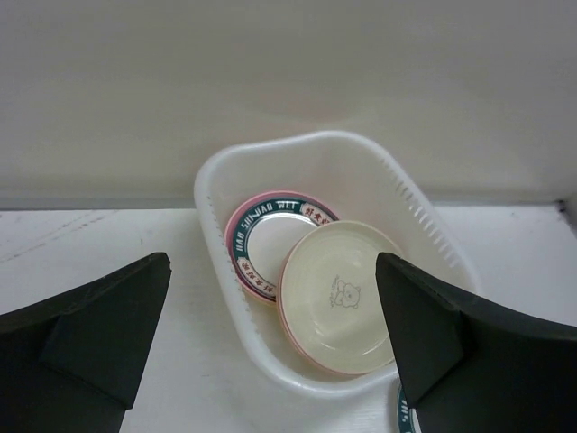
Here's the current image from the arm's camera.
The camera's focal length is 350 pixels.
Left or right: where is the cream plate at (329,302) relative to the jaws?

right

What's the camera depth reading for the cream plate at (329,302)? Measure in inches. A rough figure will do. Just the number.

19

